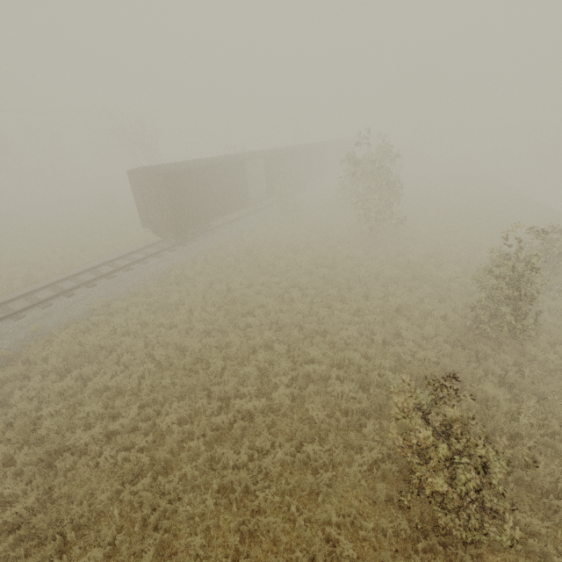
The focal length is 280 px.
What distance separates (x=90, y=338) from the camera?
1082cm

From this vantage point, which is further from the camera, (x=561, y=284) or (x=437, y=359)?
(x=561, y=284)

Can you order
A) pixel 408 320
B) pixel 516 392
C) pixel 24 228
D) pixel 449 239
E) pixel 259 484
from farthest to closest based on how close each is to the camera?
1. pixel 24 228
2. pixel 449 239
3. pixel 408 320
4. pixel 516 392
5. pixel 259 484

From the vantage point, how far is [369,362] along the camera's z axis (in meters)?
9.90

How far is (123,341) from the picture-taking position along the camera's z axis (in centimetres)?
1112

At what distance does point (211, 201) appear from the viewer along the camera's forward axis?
64.8 ft

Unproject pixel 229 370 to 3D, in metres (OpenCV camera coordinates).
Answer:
(-1.76, 3.06, 9.65)

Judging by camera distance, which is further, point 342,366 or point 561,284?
point 561,284

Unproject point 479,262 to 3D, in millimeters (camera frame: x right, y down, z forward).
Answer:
(11060, -1005, 15695)

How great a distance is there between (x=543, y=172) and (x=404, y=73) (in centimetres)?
3409

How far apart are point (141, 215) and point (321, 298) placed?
13495 millimetres

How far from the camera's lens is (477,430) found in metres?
7.25

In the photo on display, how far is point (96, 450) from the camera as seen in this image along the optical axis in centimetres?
727

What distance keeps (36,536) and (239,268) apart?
12.6 m

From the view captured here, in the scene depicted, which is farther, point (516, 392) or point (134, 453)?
point (516, 392)

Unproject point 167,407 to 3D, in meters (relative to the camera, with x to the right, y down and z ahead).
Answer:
(-3.36, 3.75, 8.30)

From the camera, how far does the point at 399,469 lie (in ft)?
21.9

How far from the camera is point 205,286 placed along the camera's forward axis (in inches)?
582

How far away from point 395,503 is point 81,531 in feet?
21.8

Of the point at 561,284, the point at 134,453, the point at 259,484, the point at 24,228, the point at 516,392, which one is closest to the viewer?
the point at 259,484

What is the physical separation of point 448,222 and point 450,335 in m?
14.1
